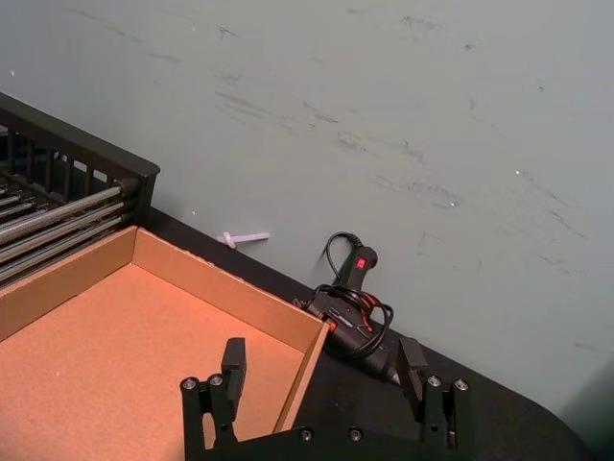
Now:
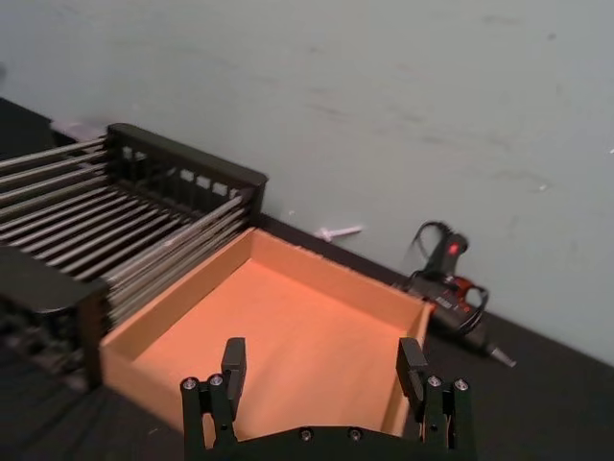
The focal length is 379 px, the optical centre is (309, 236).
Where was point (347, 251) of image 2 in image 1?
[253, 259]
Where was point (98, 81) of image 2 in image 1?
out of view
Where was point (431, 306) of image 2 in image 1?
[330, 326]
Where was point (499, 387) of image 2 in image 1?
[396, 415]
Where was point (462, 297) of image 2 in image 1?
[367, 316]
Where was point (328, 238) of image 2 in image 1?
[232, 244]
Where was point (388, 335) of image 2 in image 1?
[282, 357]
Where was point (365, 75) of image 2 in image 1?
[279, 67]
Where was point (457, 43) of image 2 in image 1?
[375, 45]
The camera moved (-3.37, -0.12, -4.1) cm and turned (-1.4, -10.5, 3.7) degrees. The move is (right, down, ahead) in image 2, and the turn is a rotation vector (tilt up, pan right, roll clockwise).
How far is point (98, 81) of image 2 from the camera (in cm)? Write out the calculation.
In image 1: out of view, so can't triangulate
Depth by eye ≈ 58.9 cm
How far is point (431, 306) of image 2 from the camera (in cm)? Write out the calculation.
In image 1: (330, 326)
Lens distortion: small
Without the rotation = (330, 326) rotated by (1.4, 10.5, -3.7) degrees = (407, 315)
Disparity in x = 407 − 431 = -24 px
Pixels from centre = 407 − 309 = 98 px
Depth = (focal length × move right − pixels from centre × move ahead) ÷ disparity = (379 × (-3.37) − 98 × (-4.1)) ÷ (-24) = (-1277.23 − (-401.8)) ÷ (-24) = -875.43 ÷ (-24) = 36.5 cm
